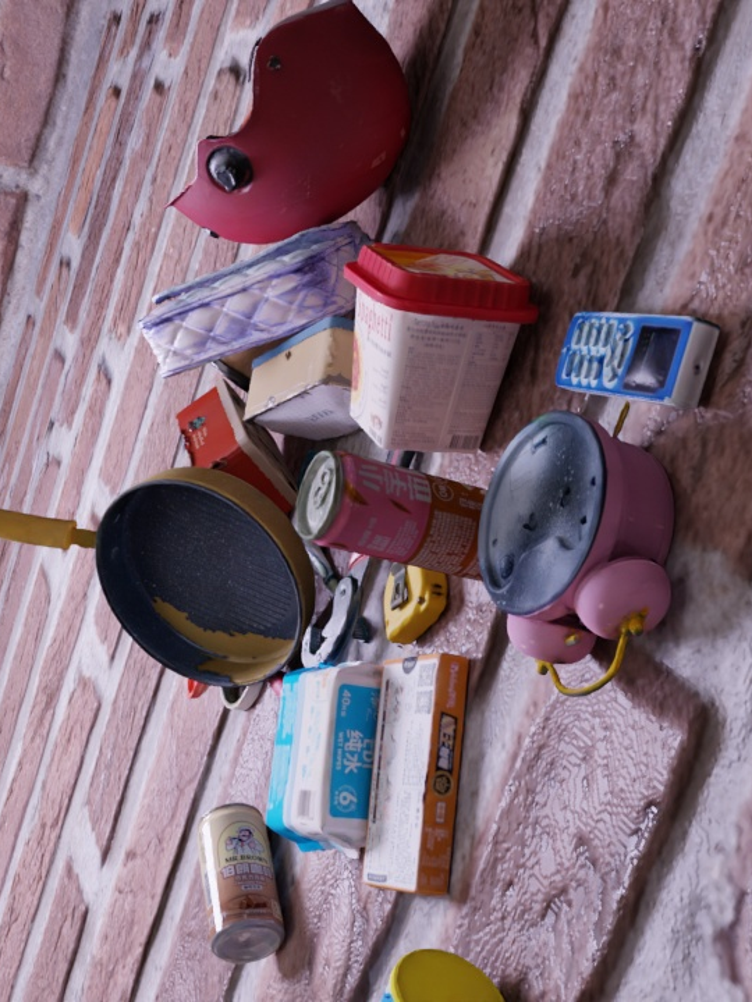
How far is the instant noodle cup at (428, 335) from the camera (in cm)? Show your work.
Opposite edges: (438, 248), (438, 452)
True size ≈ 14.0 cm
Size in the image = 452 - 248 = 204 px
Focal length ≈ 1280 px
Distance from the camera = focal length · true size / size in the image = 1280 · 14.0 / 204 = 87.8 cm
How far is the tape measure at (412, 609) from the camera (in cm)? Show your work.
Opposite edges: (408, 565), (408, 644)
True size ≈ 5.6 cm
Size in the image = 644 - 565 = 79 px
Distance from the camera = focal length · true size / size in the image = 1280 · 5.6 / 79 = 90.7 cm
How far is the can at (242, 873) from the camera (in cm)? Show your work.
Opposite edges: (230, 803), (250, 961)
True size ≈ 12.8 cm
Size in the image = √((250 - 230)² + (961 - 803)²) = 159 px
Distance from the camera = focal length · true size / size in the image = 1280 · 12.8 / 159 = 103.0 cm
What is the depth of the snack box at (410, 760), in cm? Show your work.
Opposite edges: (430, 654), (403, 892)
True size ≈ 15.9 cm
Size in the image = √((430 - 403)² + (892 - 654)²) = 240 px
Distance from the camera = focal length · true size / size in the image = 1280 · 15.9 / 240 = 84.8 cm
